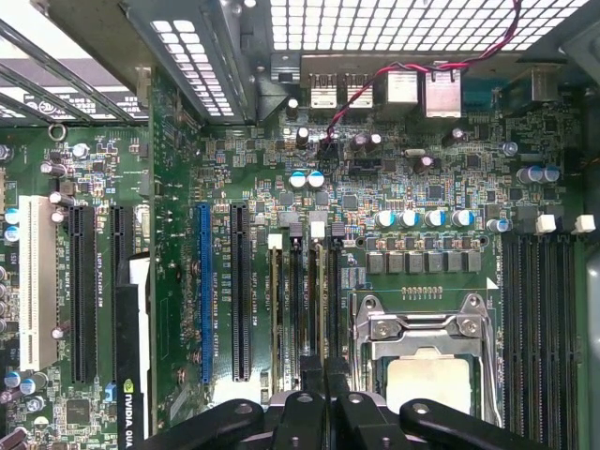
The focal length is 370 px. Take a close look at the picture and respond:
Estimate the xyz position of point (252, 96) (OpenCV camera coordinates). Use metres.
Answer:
(-0.022, -0.064, 0.176)

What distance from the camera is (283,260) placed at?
19.4cm

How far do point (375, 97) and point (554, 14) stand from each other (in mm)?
75

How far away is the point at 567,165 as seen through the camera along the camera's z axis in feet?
0.659

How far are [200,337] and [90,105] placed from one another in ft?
0.397

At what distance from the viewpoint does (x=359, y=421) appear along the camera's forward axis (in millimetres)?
88

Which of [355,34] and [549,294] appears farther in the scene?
[549,294]

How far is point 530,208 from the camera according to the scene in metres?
0.190

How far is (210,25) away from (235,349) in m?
0.147

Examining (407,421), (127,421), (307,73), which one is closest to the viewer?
(407,421)

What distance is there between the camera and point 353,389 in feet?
0.628

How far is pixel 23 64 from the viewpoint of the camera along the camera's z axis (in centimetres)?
14.2

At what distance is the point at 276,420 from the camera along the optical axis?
96 millimetres

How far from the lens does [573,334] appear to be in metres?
0.195

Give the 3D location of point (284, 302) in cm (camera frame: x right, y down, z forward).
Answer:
(-0.7, 3.7, 19.4)

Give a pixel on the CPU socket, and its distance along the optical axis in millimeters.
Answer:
(427, 370), 190 millimeters

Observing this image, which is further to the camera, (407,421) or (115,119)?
(115,119)

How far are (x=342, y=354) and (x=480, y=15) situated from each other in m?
0.163
